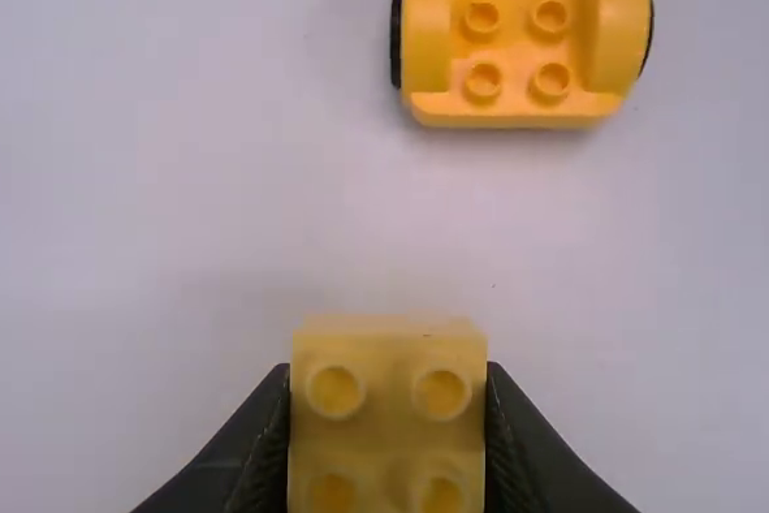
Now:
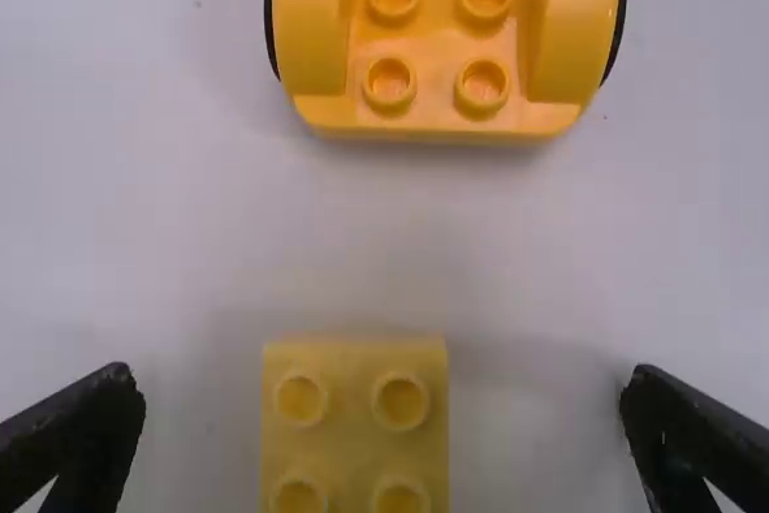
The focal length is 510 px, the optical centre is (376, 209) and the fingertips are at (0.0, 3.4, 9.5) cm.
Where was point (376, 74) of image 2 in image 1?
[473, 75]
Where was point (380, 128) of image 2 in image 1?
[476, 115]
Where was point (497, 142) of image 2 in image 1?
[561, 123]
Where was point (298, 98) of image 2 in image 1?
[415, 94]
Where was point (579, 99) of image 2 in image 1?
[622, 90]
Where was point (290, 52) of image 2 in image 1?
[412, 60]
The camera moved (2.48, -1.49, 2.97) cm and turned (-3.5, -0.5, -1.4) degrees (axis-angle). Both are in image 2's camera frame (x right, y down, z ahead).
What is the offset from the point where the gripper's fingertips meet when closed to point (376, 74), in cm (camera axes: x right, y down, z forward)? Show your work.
Match in image 1: (473, 75)
Lens distortion: small
With the camera's turn undone = (473, 75) rotated by (3.5, 0.5, 1.4) degrees = (483, 43)
Parallax in x = 483 − 376 = 107 px
Pixels from centre = 483 − 376 = 107 px
Depth = (focal length × move right − pixels from centre × move ahead) ÷ parallax = (510 × 2.48 − 107 × 2.97) ÷ 107 = (1264.8 − 317.79) ÷ 107 = 947.01 ÷ 107 = 8.9 cm
Right of the camera = (x − centre x) × depth ÷ focal length = (376 − 376) × 8.9 ÷ 510 = 0.0 cm
Down from the camera = (y − centre y) × depth ÷ focal length = (74 − 209) × 8.9 ÷ 510 = -2.4 cm
From the fingertips = (right, down, depth) − fingertips = (0.0, -2.4, 8.9) − (0.0, 3.4, 9.5) = (0.0, -5.8, -0.6) cm
Is that point where the fingertips would close? no
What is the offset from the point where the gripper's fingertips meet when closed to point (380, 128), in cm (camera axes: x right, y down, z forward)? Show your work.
Match in image 1: (476, 115)
Lens distortion: small
With the camera's turn undone = (476, 115) rotated by (3.5, 0.5, 1.4) degrees = (485, 85)
Parallax in x = 485 − 380 = 105 px
Pixels from centre = 485 − 376 = 109 px
Depth = (focal length × move right − pixels from centre × move ahead) ÷ parallax = (510 × 2.48 − 109 × 2.97) ÷ 105 = (1264.8 − 323.73) ÷ 105 = 941.07 ÷ 105 = 9.0 cm
Right of the camera = (x − centre x) × depth ÷ focal length = (380 − 376) × 9.0 ÷ 510 = 0.1 cm
Down from the camera = (y − centre y) × depth ÷ focal length = (128 − 209) × 9.0 ÷ 510 = -1.4 cm
From the fingertips = (right, down, depth) − fingertips = (0.1, -1.4, 9.0) − (0.0, 3.4, 9.5) = (0.1, -4.8, -0.5) cm
Is that point where the fingertips would close? no
